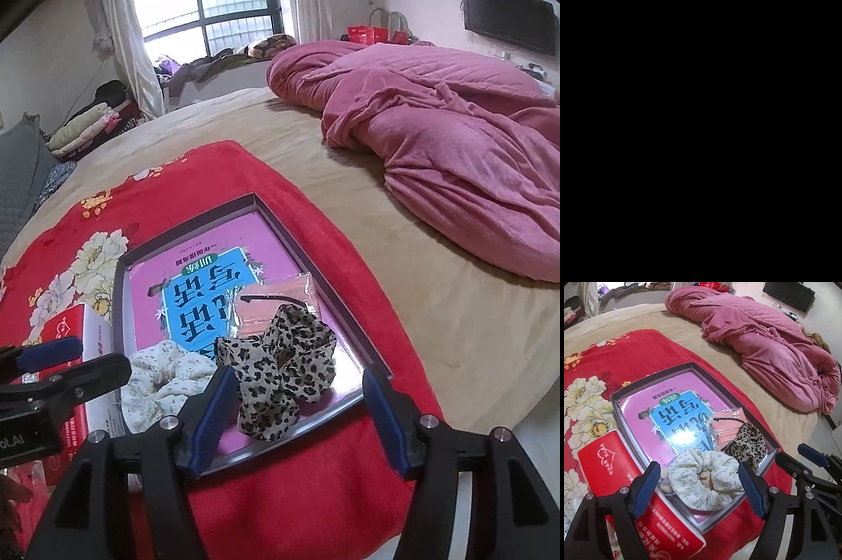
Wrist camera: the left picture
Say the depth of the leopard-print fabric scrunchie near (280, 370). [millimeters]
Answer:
188 millimeters
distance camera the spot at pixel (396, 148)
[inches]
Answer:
12.9 inches
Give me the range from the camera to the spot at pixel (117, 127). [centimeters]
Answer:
137.8 centimeters
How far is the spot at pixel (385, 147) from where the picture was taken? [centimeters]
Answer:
35.3 centimeters
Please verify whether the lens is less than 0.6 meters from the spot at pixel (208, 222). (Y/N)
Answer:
Y
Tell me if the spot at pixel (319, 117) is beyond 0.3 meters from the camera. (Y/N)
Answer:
Y
